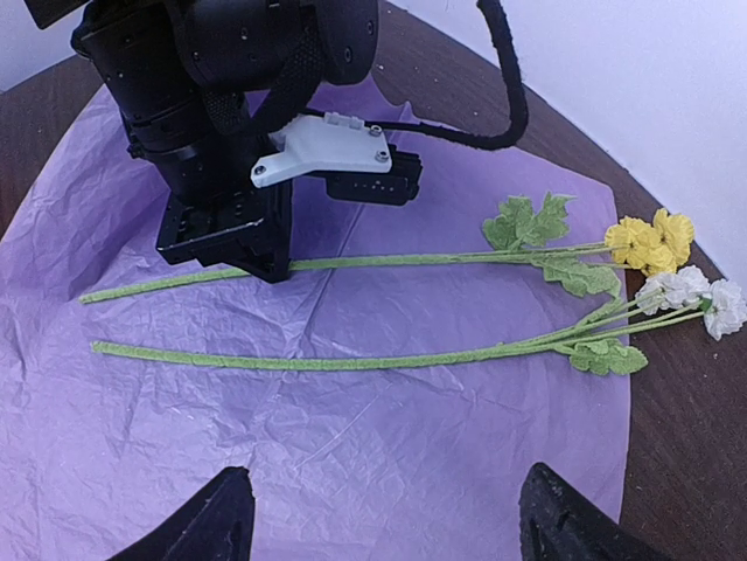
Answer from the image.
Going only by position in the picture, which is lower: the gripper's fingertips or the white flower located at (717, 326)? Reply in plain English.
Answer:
In the picture, the gripper's fingertips appear lower than the white flower located at (717, 326).
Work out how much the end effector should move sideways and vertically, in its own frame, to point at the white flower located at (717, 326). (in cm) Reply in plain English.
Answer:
It's 34.4 cm to the right and 7.9 cm down.
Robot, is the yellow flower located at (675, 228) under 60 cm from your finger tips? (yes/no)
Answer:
yes
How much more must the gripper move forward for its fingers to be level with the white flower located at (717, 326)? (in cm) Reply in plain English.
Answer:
19.4 cm ahead.
